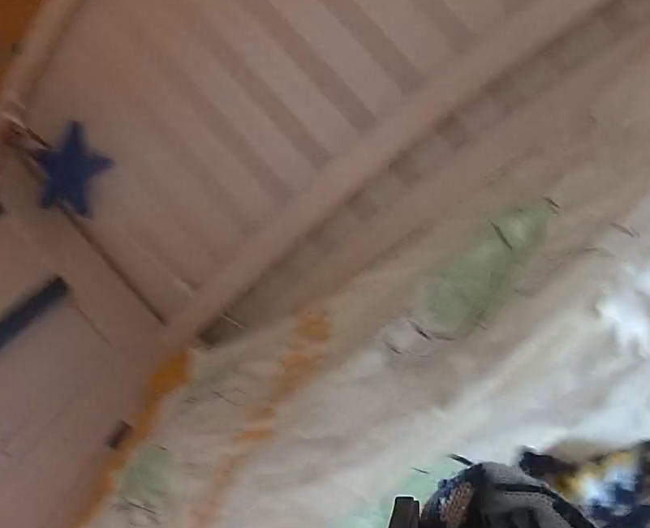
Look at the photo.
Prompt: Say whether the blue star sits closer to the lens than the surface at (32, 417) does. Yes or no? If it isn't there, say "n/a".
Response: No.

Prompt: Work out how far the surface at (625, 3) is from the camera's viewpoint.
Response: It's 82.0 centimetres away.

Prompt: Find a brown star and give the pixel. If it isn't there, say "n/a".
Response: n/a

